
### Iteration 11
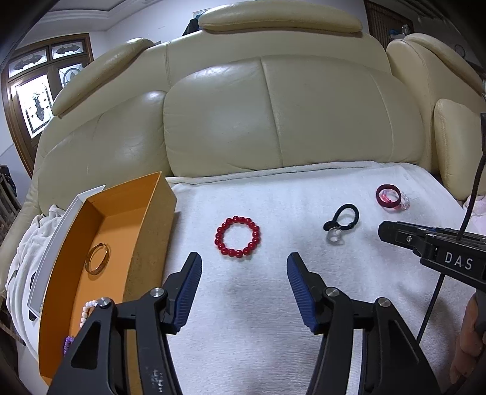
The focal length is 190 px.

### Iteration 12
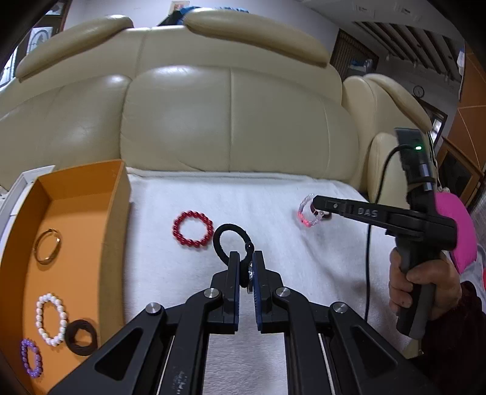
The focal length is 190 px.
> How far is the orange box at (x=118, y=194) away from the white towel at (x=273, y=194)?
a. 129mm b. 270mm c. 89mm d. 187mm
b. 270mm
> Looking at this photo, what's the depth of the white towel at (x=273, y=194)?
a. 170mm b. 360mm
b. 360mm
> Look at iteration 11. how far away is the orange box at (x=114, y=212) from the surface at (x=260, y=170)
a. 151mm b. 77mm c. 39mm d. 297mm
d. 297mm
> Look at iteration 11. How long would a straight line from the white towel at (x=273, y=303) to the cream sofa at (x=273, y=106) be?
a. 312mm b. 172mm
a. 312mm
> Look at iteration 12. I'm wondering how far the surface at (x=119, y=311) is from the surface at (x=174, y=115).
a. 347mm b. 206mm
a. 347mm
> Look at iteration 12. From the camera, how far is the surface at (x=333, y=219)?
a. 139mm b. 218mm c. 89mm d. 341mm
d. 341mm
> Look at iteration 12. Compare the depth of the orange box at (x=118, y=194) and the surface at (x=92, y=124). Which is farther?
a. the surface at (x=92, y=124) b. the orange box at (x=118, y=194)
a. the surface at (x=92, y=124)
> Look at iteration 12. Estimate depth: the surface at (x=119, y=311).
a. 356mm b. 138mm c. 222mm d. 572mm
b. 138mm
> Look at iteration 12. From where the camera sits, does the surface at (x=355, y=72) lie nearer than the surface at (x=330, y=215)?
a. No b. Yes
a. No
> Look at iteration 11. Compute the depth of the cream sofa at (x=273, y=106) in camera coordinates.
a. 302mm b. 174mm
a. 302mm
